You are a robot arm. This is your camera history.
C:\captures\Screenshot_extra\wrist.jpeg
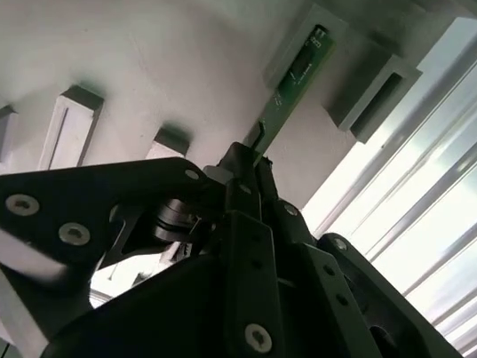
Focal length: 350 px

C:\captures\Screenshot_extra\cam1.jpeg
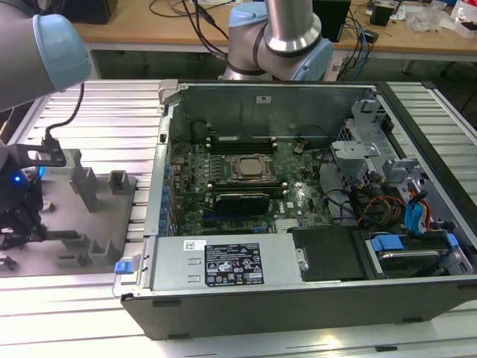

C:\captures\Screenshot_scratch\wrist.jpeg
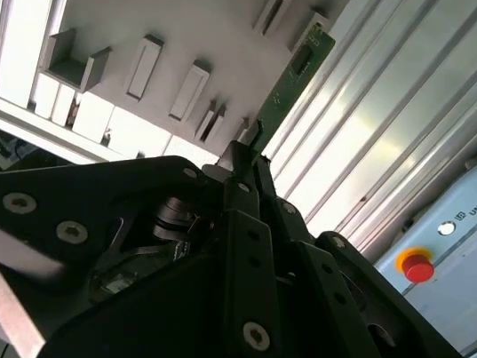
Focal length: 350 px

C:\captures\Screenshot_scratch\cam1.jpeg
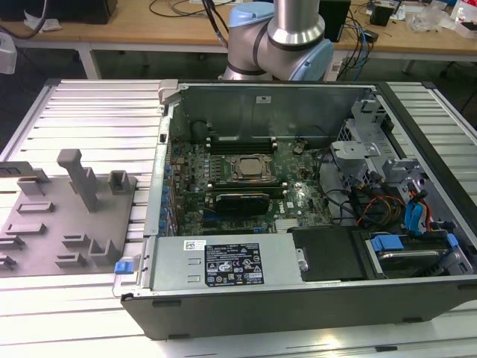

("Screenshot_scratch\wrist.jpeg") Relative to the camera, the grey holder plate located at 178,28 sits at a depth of 30.0 cm.
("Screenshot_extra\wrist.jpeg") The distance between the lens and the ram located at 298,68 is 14.4 cm.
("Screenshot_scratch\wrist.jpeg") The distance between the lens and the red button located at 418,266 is 36.5 cm.
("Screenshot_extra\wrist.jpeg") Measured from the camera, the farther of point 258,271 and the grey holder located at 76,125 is the grey holder located at 76,125.
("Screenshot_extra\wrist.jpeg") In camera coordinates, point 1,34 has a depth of 15.4 cm.
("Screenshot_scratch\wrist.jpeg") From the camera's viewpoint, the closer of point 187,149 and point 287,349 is point 287,349.
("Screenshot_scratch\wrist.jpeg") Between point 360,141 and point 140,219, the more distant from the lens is point 360,141.
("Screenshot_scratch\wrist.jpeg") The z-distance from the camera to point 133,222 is 9.9 cm.
